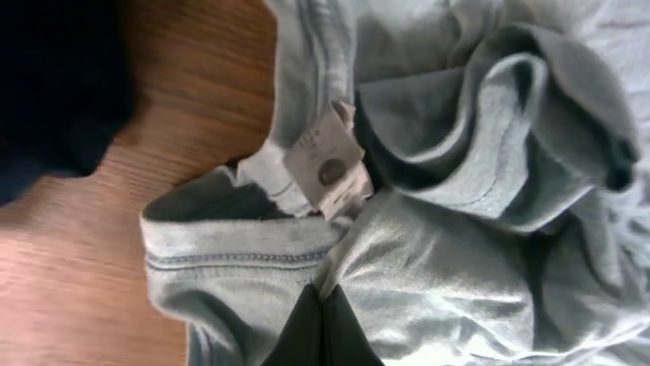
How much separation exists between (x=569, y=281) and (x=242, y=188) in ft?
0.41

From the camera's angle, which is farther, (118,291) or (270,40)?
(118,291)

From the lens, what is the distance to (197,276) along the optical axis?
121 millimetres

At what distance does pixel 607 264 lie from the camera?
0.12 meters

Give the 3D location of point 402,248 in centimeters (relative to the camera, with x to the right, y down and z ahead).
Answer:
(2.7, 2.3, 11.6)

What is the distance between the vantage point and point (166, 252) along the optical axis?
0.12 m

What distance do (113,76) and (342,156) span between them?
0.07m

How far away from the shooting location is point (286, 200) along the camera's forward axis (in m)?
0.12

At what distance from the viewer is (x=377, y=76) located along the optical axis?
0.356ft

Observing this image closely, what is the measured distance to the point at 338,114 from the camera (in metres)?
0.10

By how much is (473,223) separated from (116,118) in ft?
0.41

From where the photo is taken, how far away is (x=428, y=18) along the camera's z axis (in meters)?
0.10

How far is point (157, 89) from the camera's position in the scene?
0.333ft

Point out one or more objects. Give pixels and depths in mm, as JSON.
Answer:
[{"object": "fabric", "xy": [446, 275], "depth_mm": 117}, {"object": "white neck label", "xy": [327, 162], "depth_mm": 106}]

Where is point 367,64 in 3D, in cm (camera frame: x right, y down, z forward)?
(1.4, -3.9, 10.6)

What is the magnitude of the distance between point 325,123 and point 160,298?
90 mm

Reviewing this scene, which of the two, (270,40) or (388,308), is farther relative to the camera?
(388,308)
